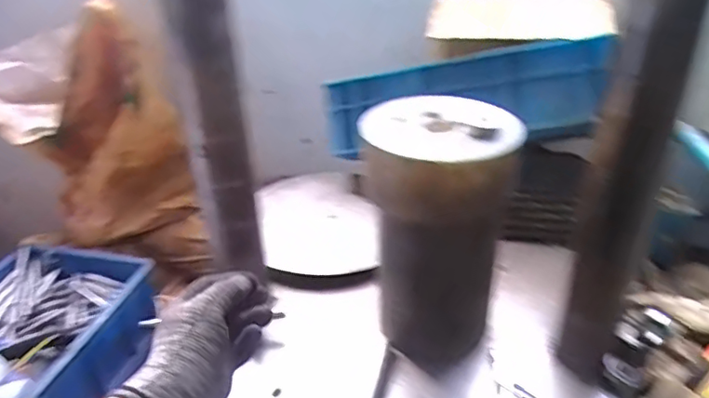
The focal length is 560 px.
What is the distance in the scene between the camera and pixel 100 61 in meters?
1.107

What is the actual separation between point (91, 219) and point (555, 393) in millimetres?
985

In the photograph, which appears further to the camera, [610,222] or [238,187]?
[238,187]

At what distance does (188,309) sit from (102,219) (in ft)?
2.805

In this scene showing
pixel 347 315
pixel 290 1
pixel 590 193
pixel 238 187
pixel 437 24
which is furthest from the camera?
pixel 290 1

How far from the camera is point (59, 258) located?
3.683 feet

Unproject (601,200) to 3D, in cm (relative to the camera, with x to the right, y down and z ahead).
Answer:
(22.7, 0.1, 51.8)

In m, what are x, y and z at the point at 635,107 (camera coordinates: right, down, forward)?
(0.232, -0.075, 0.463)

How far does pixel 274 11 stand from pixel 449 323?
0.727 metres

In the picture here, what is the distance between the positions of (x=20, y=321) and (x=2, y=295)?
0.079 metres

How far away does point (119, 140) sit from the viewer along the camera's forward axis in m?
1.162

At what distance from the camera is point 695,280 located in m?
0.896

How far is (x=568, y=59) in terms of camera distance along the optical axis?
30.12 inches

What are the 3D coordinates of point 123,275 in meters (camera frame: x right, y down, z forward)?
(-0.451, 0.150, 1.097)

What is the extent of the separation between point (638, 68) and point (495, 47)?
1.279 feet

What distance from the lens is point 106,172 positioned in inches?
46.74

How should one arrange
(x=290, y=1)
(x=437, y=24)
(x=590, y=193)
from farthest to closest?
(x=290, y=1) > (x=437, y=24) > (x=590, y=193)

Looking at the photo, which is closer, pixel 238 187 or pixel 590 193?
pixel 590 193

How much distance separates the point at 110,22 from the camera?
1.044 m

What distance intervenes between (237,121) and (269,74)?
62.7cm

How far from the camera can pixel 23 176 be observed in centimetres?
158.3

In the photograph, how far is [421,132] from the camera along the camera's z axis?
0.534 metres
